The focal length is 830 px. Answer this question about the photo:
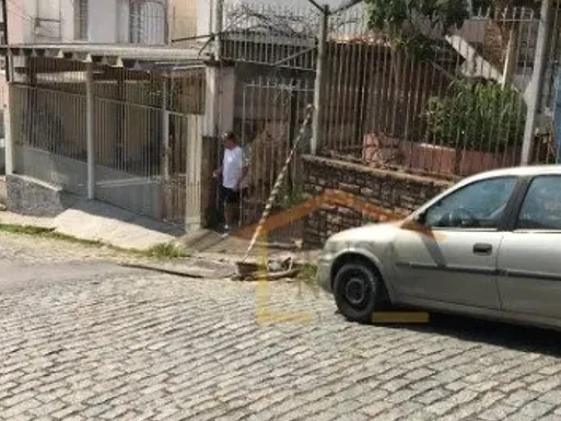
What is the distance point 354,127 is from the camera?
462 inches

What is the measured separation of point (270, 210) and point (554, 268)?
7471mm

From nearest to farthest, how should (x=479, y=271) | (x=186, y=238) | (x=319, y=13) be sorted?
1. (x=479, y=271)
2. (x=319, y=13)
3. (x=186, y=238)

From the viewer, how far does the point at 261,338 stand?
718cm

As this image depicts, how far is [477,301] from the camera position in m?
6.51

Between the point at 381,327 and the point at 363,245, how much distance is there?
29.7 inches

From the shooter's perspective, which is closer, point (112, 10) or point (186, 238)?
point (186, 238)

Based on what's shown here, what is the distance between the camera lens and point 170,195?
15.5 m

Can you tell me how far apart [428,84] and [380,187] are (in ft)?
4.80

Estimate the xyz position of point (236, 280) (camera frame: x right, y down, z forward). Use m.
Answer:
(-0.56, 0.90, 10.62)

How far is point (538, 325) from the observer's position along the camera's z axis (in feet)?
20.2

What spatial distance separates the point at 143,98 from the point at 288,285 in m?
8.35

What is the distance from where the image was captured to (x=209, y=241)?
13889mm

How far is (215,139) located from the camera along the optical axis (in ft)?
46.7

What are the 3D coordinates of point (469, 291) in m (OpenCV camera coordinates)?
(1.52, 0.65, 6.54)

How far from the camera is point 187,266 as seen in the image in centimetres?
1221

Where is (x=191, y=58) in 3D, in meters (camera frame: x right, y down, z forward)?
(-1.55, -2.67, 14.87)

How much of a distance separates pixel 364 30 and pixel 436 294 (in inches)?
220

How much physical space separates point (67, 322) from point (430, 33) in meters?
6.05

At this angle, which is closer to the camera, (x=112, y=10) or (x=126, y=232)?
(x=126, y=232)

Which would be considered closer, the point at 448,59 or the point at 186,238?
the point at 448,59

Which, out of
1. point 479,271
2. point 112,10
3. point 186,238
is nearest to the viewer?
point 479,271

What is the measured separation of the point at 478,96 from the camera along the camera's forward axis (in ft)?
32.9
